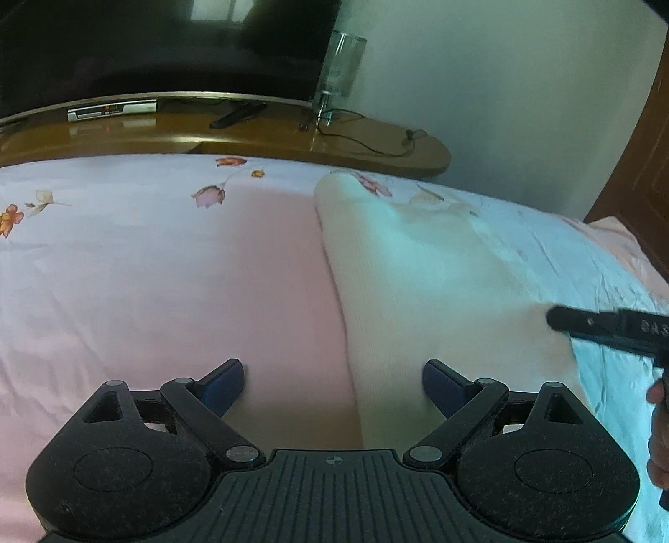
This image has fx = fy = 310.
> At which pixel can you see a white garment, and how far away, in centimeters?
(418, 284), 18.0cm
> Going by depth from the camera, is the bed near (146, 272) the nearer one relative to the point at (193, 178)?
yes
